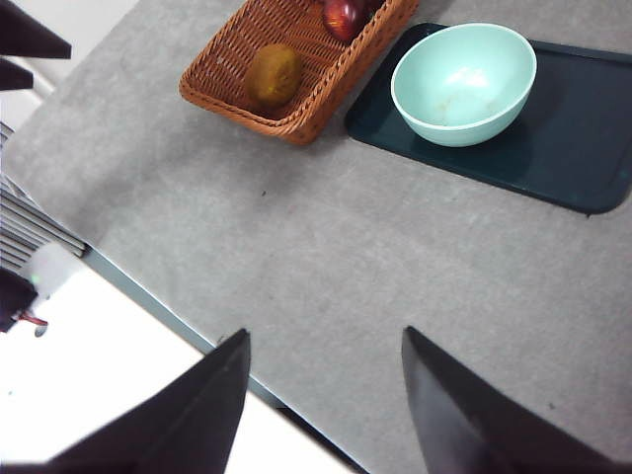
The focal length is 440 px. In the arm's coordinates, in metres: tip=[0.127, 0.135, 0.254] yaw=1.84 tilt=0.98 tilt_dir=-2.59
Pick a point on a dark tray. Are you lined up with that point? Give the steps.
Dark tray: at (583, 148)
Going straight down, the gripper lands at: (450, 444)
Gap right in the image ≈ 0.139 m
Gap up in the image ≈ 0.220 m
Image right, in the arm's axes = (cos(yaw), sin(yaw)) = (cos(1.84), sin(1.84)) = (-0.266, 0.964)
Image up, in the arm's axes = (-sin(yaw), cos(yaw)) = (-0.964, -0.266)
Move = gap right × image right + gap up × image up = 0.139 × (-0.266, 0.964) + 0.220 × (-0.964, -0.266) = (-0.249, 0.075) m
Goal = tip + move = (0.127, 0.135) + (-0.249, 0.075) = (-0.122, 0.210) m
Distance to move = √((-0.249)² + 0.075²) = 0.260 m
Lined up (within 0.02 m)? 0.260 ≥ 0.02, so no
